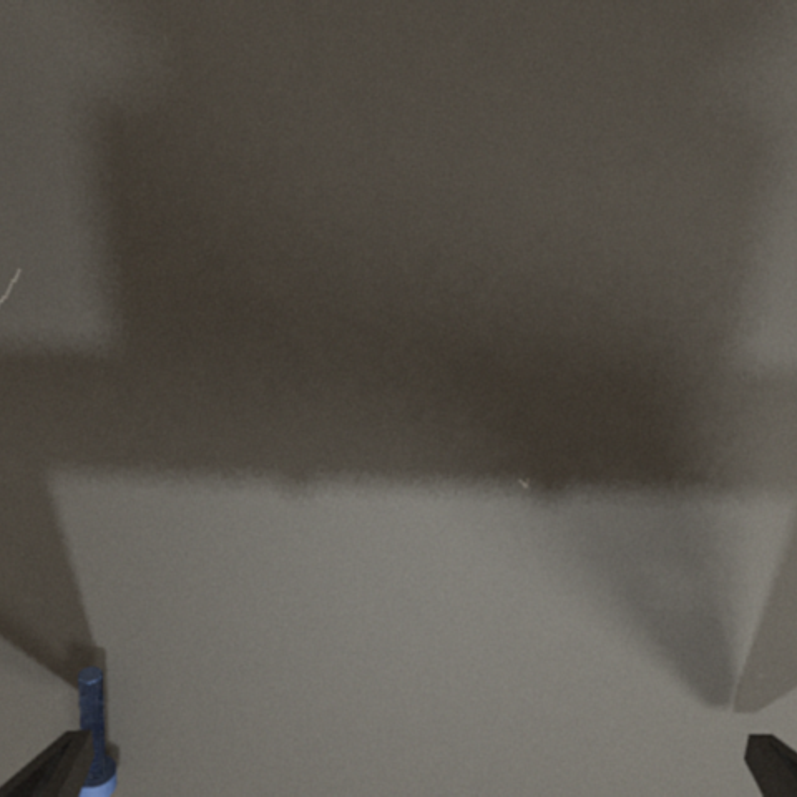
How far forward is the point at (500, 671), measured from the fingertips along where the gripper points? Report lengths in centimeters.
About 0.8 centimetres

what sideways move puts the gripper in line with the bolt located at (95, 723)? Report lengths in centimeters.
Left by 5.4 centimetres

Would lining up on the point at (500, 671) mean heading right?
Yep

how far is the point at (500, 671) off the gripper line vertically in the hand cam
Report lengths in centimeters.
Up by 0.8 centimetres

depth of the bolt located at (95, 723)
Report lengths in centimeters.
About 13.9 centimetres

